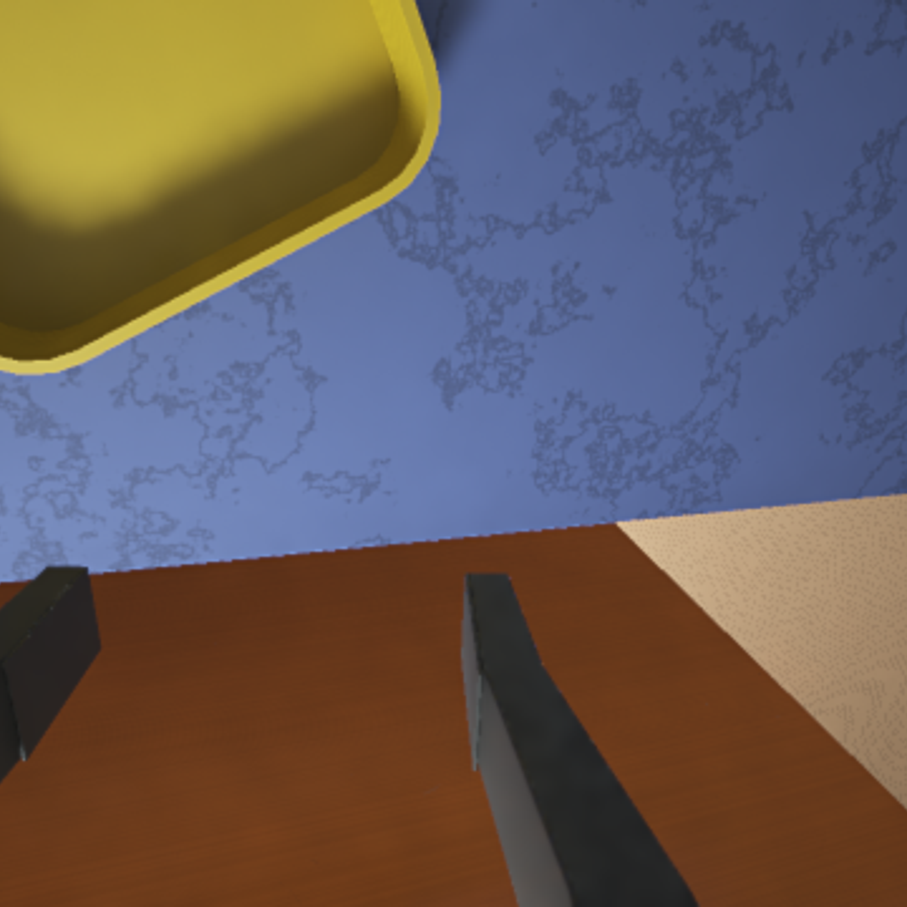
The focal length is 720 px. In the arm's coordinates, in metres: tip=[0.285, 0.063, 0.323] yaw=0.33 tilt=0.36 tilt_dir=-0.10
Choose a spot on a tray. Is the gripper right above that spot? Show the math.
Tray: pixel (74, 144)
Spot straight below the gripper: (195, 280)
Error right in the image ≈ -0.040 m
Error up in the image ≈ 0.060 m
Image right, in the arm's axes = (cos(yaw), sin(yaw)) = (cos(0.33), sin(0.33)) = (0.946, 0.324)
Image up, in the arm's axes = (-sin(yaw), cos(yaw)) = (-0.324, 0.946)
Move = error right * image right + error up * image up = -0.040 * (0.946, 0.324) + 0.060 * (-0.324, 0.946) = (-0.057, 0.044) m
New position = tip + move = (0.285, 0.063) + (-0.057, 0.044) = (0.228, 0.107) m
Distance to move = sqrt((-0.057)^2 + 0.044^2) = 0.072 m
Lined up (within 0.02 m)? 0.072 >= 0.02, so no
